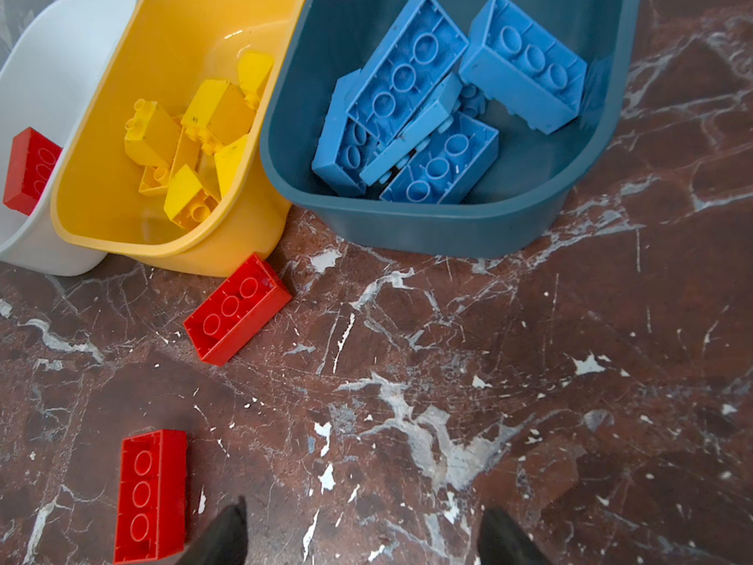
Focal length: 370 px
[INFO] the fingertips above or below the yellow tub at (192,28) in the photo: Below
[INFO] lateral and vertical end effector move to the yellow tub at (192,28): Left: 139 mm, up: 152 mm
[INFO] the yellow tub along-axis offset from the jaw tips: 330 mm
